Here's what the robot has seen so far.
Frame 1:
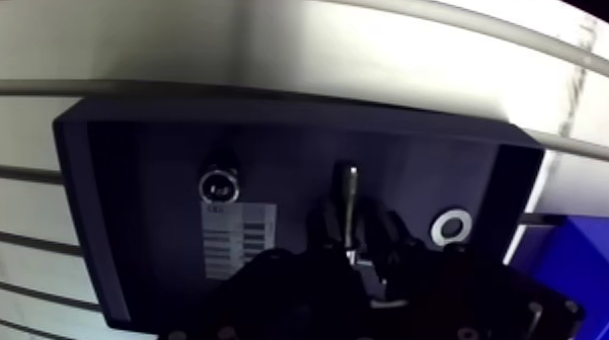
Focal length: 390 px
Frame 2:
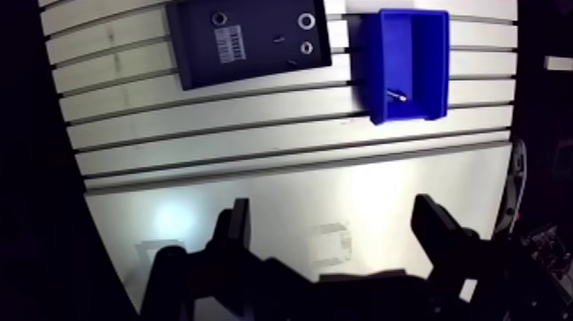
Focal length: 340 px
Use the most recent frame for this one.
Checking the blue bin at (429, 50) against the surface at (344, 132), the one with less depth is the blue bin at (429, 50).
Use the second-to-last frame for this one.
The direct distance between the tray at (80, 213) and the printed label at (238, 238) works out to eight centimetres.
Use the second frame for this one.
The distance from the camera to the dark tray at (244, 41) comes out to forty-five centimetres.
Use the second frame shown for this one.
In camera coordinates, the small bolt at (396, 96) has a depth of fifty centimetres.
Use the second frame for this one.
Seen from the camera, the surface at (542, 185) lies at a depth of one hundred eighty-four centimetres.
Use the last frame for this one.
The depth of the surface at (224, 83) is forty-five centimetres.
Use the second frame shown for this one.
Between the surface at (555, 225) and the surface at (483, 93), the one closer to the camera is the surface at (483, 93).
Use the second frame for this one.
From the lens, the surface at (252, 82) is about forty-eight centimetres away.
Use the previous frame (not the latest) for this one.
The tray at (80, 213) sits fifteen centimetres from the camera.
